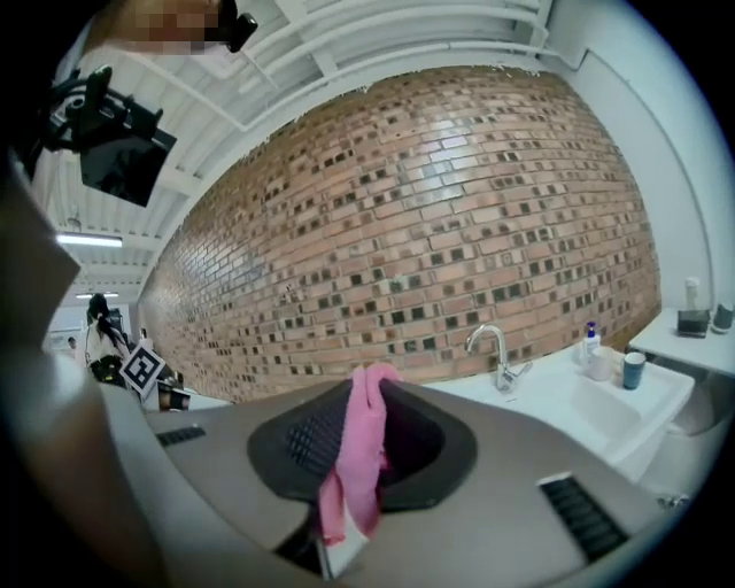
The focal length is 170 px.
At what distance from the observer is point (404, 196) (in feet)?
2.117

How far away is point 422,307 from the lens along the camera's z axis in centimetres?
63.8

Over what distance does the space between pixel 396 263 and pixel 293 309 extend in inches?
20.96

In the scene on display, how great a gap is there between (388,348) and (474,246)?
0.519m

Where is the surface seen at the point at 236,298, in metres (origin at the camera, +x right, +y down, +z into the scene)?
(-0.819, 0.045, 0.941)

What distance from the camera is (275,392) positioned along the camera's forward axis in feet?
2.863

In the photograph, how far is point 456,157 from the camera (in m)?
0.577

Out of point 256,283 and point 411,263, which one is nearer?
point 411,263

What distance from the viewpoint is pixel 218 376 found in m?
1.065

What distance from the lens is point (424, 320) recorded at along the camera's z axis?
63.6 cm

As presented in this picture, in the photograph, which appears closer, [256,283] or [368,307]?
[368,307]

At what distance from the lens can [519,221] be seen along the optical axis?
518mm

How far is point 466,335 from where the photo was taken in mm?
591

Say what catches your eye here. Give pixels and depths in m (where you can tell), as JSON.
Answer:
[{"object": "faucet", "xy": [501, 373], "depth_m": 0.487}, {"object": "cloth", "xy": [354, 459]}]

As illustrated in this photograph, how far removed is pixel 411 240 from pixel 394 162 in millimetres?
370

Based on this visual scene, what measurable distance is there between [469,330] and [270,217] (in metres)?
1.098

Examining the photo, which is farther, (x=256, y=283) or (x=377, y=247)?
(x=256, y=283)

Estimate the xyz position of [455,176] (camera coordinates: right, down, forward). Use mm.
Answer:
(360, -465, 583)
